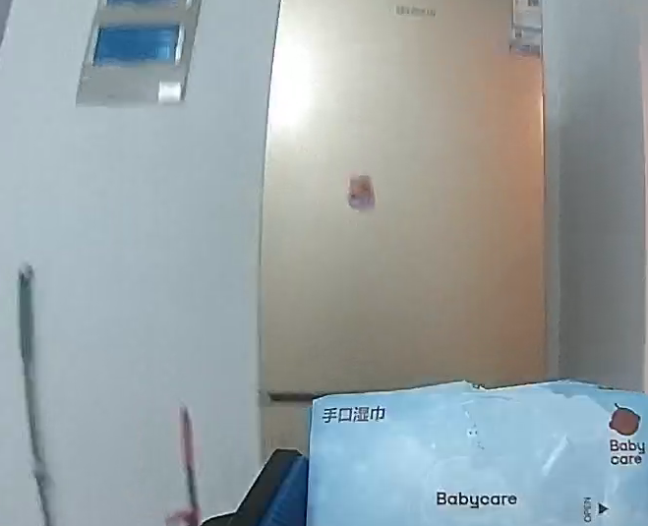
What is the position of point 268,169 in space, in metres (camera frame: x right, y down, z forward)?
(-0.100, -0.163, 1.058)

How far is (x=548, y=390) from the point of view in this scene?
11.2 centimetres

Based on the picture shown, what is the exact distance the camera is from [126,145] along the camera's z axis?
1.571 metres

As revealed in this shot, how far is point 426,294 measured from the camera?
1.047 m

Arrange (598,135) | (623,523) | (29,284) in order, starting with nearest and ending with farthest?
(623,523) < (598,135) < (29,284)

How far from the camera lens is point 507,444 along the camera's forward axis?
0.353 feet

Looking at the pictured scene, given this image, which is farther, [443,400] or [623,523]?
[443,400]

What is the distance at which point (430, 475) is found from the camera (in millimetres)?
108

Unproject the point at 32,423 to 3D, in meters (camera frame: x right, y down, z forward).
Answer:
(-0.838, 0.415, 1.511)

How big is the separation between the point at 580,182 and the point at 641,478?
1519mm

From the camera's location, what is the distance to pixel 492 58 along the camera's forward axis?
1081 millimetres

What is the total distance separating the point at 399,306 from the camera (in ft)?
3.425

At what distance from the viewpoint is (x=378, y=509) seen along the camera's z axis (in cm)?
10.7

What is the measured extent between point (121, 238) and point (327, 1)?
0.829 m

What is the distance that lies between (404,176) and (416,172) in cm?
2.3

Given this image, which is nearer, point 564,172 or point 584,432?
point 584,432

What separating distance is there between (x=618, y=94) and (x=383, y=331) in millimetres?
817
